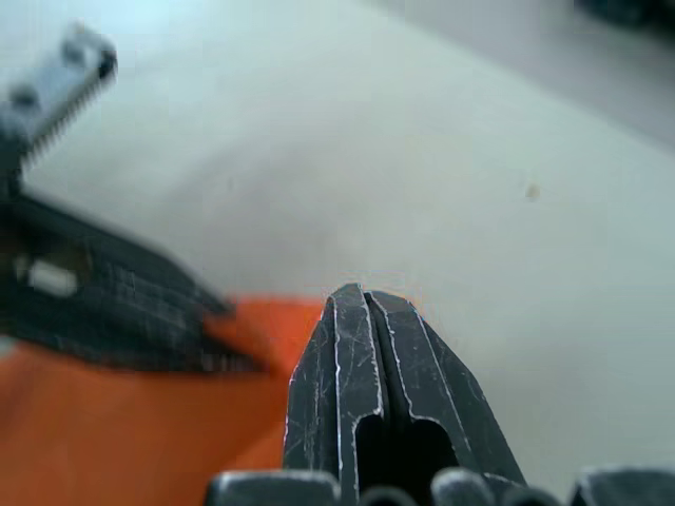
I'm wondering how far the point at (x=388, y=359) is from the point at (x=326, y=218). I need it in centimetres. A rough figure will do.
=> About 8 centimetres
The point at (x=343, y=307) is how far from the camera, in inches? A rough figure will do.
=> About 3 inches
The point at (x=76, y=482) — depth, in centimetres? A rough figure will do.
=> About 10 centimetres
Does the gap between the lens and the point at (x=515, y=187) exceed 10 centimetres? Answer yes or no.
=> Yes
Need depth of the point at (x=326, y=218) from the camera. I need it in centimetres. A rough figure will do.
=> About 14 centimetres
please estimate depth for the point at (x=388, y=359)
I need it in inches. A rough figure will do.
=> About 3 inches
